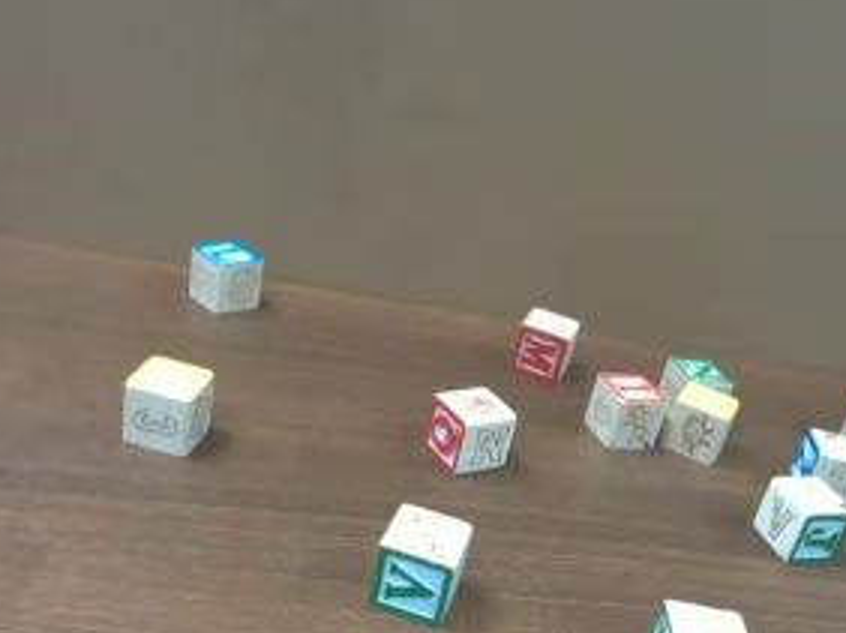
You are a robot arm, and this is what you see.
Prompt: Compared with the right side of the image, does the left side show less or more of the red-faced cube at (550, 331)?
Response: less

Prompt: To set a sponge in the same half of the image as the red-faced cube at (550, 331), should the robot put it in the left or right half?
Response: right

